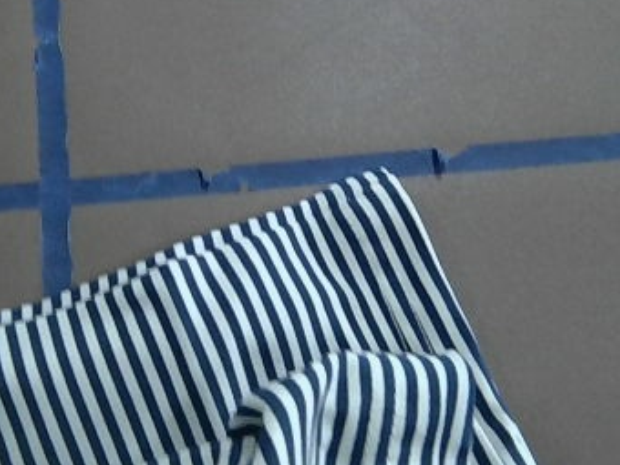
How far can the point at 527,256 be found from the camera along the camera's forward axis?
0.278 metres

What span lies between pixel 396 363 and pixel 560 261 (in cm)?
7.3

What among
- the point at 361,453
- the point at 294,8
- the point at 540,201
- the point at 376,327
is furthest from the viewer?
the point at 294,8

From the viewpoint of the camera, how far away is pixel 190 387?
0.237 m

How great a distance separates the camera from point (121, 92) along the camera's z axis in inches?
11.27

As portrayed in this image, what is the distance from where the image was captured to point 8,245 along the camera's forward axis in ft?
0.849

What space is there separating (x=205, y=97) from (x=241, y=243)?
0.060 metres

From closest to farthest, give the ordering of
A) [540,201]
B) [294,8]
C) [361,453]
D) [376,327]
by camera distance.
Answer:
[361,453], [376,327], [540,201], [294,8]

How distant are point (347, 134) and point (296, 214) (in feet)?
0.126

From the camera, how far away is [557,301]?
0.272m

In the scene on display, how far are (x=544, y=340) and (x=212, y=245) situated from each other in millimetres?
106

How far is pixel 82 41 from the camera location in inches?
11.52

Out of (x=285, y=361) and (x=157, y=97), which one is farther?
(x=157, y=97)

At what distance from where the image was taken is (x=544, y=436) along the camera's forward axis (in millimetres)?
255

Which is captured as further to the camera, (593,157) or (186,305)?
(593,157)

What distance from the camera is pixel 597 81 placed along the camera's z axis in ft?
1.009

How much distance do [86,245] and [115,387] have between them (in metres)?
0.051

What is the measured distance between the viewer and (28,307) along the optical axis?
9.78 inches

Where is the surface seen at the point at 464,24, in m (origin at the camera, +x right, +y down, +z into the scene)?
(0.054, -0.074, 0.312)

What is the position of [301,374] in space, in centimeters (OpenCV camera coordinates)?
(-0.2, 3.9, 23.2)

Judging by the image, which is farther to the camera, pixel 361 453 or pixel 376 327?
pixel 376 327

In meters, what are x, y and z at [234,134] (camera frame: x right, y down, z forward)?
(-0.026, -0.033, 0.284)

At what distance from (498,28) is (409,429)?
0.510ft
